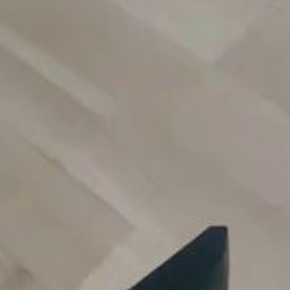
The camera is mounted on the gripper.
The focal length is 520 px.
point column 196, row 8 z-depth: 315 millimeters
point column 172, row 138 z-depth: 275 millimeters
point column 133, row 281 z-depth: 244 millimeters
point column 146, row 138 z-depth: 279 millimeters
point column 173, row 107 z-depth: 284 millimeters
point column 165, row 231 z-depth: 251 millimeters
